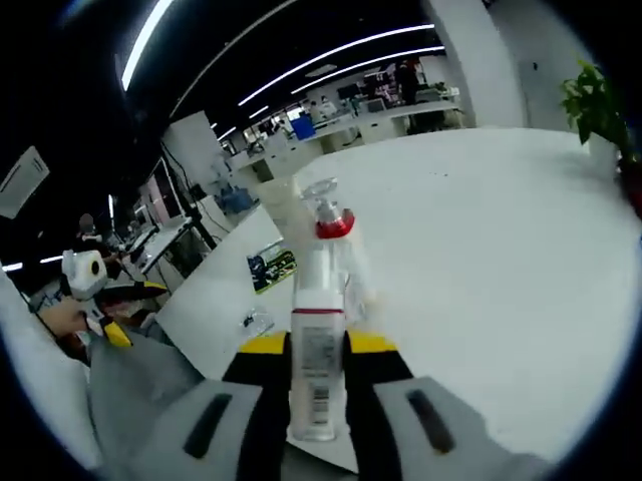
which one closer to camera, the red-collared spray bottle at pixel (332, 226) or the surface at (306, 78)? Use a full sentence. Between the red-collared spray bottle at pixel (332, 226) and the surface at (306, 78), the one more in the foreground is the red-collared spray bottle at pixel (332, 226).
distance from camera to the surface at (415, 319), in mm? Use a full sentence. Seen from the camera, the surface at (415, 319) lies at a depth of 219 mm.
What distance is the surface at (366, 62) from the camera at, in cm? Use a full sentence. The camera is separated from the surface at (366, 62) by 385 cm.
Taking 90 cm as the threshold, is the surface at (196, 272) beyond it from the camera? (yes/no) No.
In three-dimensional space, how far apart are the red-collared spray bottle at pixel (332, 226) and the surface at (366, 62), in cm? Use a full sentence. The distance separating the red-collared spray bottle at pixel (332, 226) and the surface at (366, 62) is roughly 591 cm.
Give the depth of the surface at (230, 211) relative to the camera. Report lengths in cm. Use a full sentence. The surface at (230, 211) has a depth from the camera of 372 cm.
